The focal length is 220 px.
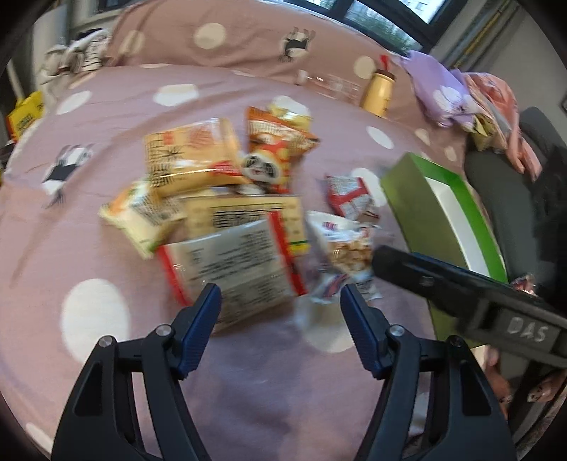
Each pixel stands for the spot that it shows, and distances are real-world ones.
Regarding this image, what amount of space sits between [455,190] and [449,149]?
0.48 m

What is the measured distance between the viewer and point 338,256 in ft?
0.55

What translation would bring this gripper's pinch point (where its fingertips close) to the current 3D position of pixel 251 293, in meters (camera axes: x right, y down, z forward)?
(-0.023, 0.010, 0.022)

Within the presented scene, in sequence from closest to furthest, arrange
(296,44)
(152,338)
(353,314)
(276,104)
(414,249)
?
(152,338), (353,314), (414,249), (276,104), (296,44)

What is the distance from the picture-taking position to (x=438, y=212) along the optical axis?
0.700 ft

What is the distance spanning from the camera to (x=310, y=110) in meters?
0.35

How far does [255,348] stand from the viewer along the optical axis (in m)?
0.14

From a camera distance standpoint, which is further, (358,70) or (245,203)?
(358,70)

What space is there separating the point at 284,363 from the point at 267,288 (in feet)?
0.20

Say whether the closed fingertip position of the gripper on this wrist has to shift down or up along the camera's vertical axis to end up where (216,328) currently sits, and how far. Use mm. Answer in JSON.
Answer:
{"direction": "down", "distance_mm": 35}

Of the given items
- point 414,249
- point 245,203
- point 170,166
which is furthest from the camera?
point 414,249

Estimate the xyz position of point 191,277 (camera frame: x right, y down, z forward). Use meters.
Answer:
(-0.064, 0.032, 0.139)

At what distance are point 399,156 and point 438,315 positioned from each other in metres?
0.33

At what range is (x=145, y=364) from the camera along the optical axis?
0.05 meters

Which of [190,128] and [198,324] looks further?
[190,128]

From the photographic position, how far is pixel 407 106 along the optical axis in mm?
500

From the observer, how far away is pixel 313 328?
166 mm

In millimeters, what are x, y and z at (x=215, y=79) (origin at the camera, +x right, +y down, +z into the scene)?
(-124, -275, 308)

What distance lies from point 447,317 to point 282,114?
315mm

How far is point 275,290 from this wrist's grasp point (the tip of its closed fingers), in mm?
33

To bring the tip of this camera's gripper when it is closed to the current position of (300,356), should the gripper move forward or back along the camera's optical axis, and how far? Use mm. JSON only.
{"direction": "forward", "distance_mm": 20}

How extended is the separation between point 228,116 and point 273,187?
150 mm

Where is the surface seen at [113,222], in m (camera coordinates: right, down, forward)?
(-0.139, -0.008, 0.137)

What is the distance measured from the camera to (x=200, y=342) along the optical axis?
0.261ft

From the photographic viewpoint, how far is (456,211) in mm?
339

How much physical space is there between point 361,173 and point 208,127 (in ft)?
0.74

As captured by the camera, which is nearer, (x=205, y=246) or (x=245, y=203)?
(x=205, y=246)
